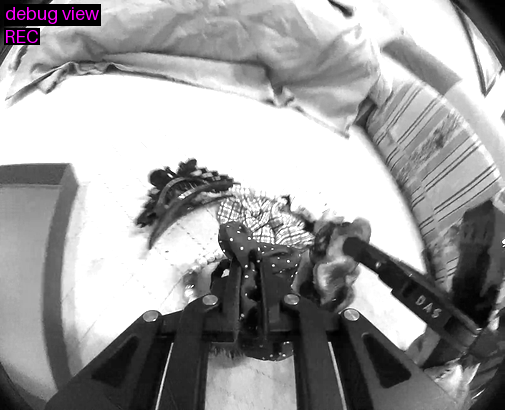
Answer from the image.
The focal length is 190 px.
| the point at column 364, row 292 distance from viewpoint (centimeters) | 22.7 |
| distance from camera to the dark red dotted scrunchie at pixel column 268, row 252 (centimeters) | 12.2 |
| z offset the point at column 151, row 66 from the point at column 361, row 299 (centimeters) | 5.3 |
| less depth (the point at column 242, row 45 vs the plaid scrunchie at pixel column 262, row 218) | plaid scrunchie at pixel column 262, row 218 |
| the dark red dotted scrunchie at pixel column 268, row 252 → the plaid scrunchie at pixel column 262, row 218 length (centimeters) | 6.9 |
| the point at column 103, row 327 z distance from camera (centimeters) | 10.1 |
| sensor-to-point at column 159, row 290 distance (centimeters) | 14.2 |
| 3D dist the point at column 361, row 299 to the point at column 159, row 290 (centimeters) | 25.1 |
